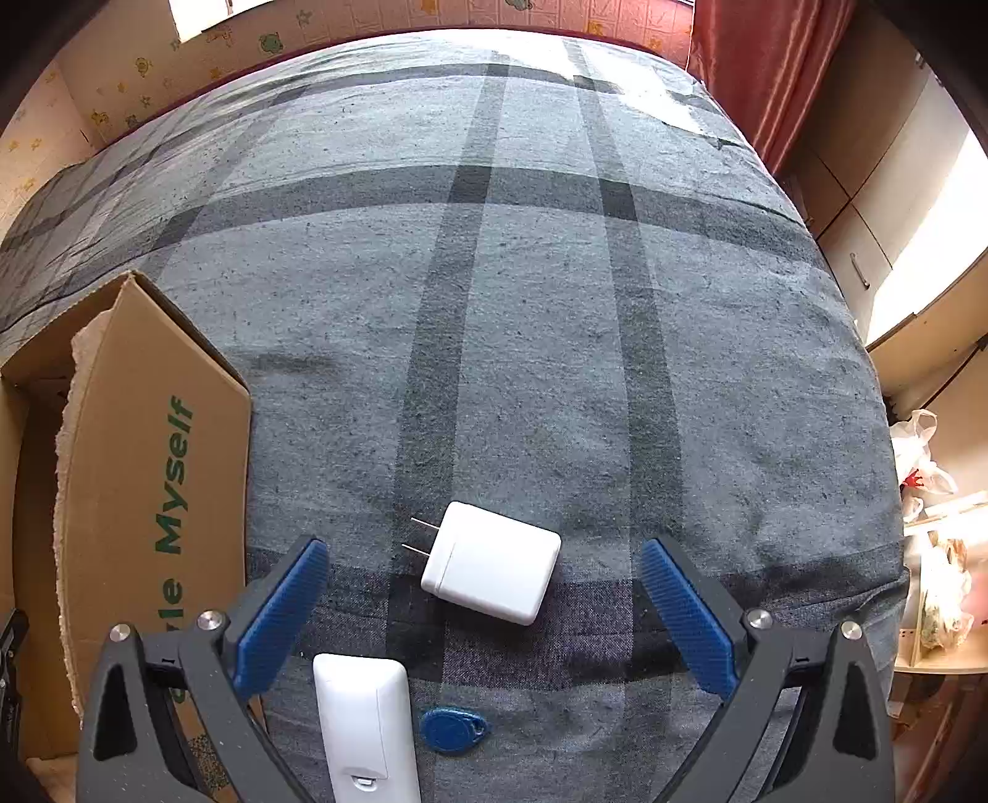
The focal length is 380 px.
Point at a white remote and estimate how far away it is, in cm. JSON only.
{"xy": [365, 723], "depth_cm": 12.6}
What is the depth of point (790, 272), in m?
0.226
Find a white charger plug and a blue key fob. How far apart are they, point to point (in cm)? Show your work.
White charger plug: at (494, 572), depth ≈ 14.6 cm
Blue key fob: at (454, 728), depth ≈ 13.6 cm
Difference in the image plane ≈ 8.4 cm
Depth difference = 14.6 - 13.6 = 1.0 cm
Straight-line distance = √(difference in the image plane² + depth difference²) = √(8.4² + 1.0²) = 8.5 cm
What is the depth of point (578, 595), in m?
0.160
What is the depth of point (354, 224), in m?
0.236
